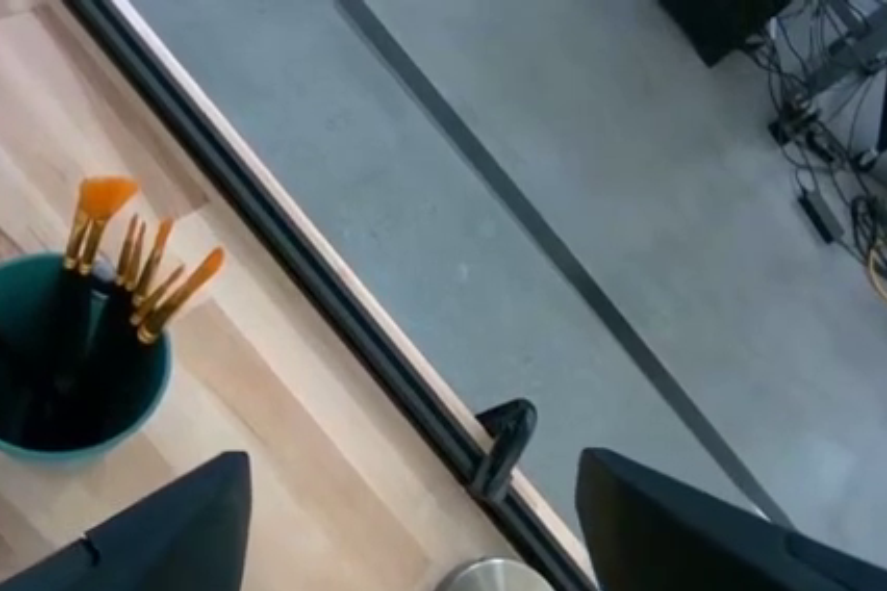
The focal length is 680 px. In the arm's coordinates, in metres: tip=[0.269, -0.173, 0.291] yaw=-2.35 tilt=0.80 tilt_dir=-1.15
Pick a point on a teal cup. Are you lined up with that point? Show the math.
Teal cup: at (11, 292)
Going straight down, the gripper lands at: (195, 589)
Error right in the image ~ -0.099 m
Error up in the image ~ 0.107 m
Image right, in the arm's axes = (cos(yaw), sin(yaw)) = (cos(-2.35), sin(-2.35)) = (-0.703, -0.711)
Image up, in the arm's axes = (-sin(yaw), cos(yaw)) = (0.711, -0.703)
Move = error right * image right + error up * image up = -0.099 * (-0.703, -0.711) + 0.107 * (0.711, -0.703) = (0.146, -0.005) m
Goal = tip + move = (0.269, -0.173) + (0.146, -0.005) = (0.415, -0.178) m
Distance to move = sqrt(0.146**2 + (-0.005)**2) = 0.146 m
Lined up (within 0.02 m)? 0.146 >= 0.02, so no
